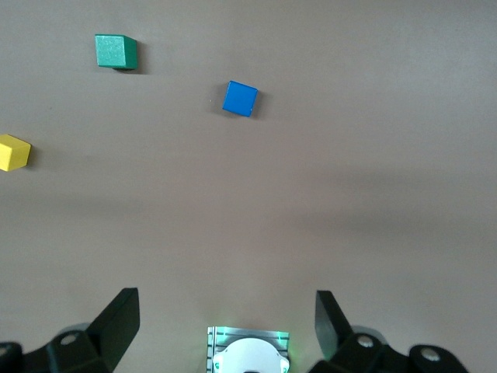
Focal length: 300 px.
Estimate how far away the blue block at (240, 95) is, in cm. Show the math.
True span ≈ 4.9 cm
Opposite edges: (235, 113), (244, 85)
Span in the image = sqrt((244 - 235)^2 + (113 - 85)^2) = 29 px
Depth = focal length * true span / span in the image = 300 * 4.9 / 29 = 50.7 cm
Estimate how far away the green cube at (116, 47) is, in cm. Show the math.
True span ≈ 5.0 cm
Opposite edges: (116, 35), (116, 67)
Span in the image = 67 - 35 = 32 px
Depth = focal length * true span / span in the image = 300 * 5.0 / 32 = 46.9 cm
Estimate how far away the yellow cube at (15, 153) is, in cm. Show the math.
True span ≈ 5.7 cm
Opposite edges: (15, 138), (15, 168)
Span in the image = 168 - 138 = 30 px
Depth = focal length * true span / span in the image = 300 * 5.7 / 30 = 57.0 cm
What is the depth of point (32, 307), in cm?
71.2
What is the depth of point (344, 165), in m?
0.590
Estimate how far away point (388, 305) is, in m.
0.686
